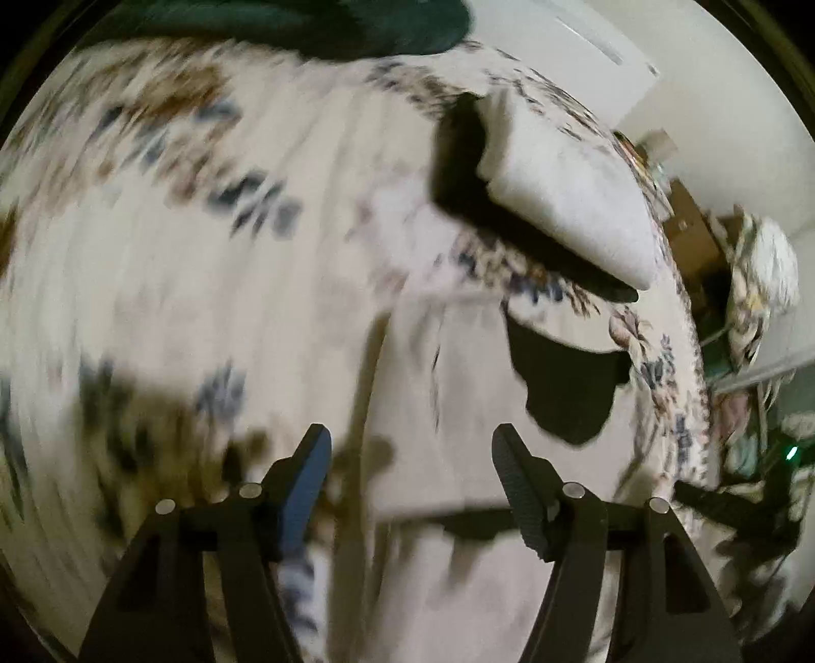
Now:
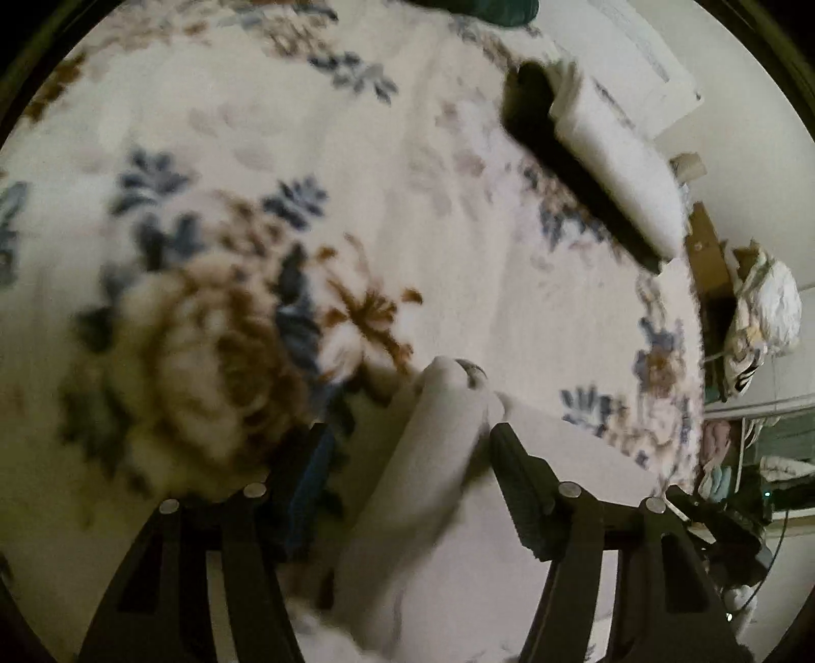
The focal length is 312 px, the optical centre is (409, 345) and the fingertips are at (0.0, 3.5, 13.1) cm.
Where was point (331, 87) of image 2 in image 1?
[232, 232]
